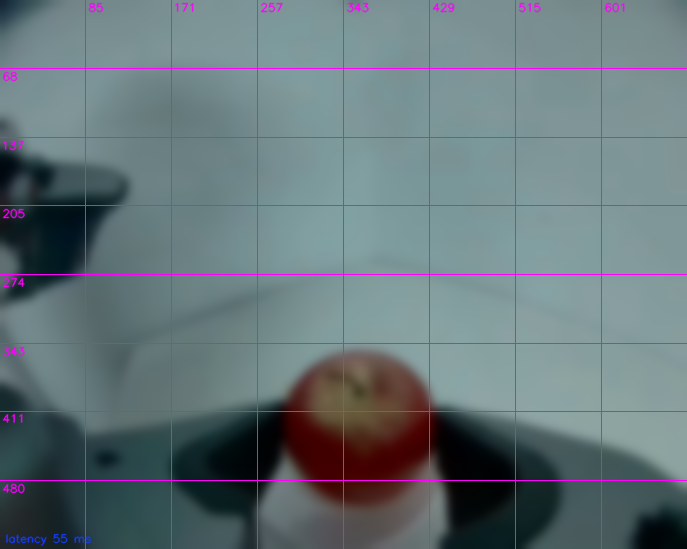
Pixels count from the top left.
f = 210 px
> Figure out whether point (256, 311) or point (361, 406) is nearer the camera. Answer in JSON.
{"estimate": "point (361, 406)"}
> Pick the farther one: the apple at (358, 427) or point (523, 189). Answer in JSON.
{"estimate": "point (523, 189)"}
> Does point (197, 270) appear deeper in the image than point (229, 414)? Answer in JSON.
{"estimate": true}
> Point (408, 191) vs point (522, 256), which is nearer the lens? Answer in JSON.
{"estimate": "point (522, 256)"}
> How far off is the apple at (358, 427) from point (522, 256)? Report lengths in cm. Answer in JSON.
{"estimate_cm": 38.1}
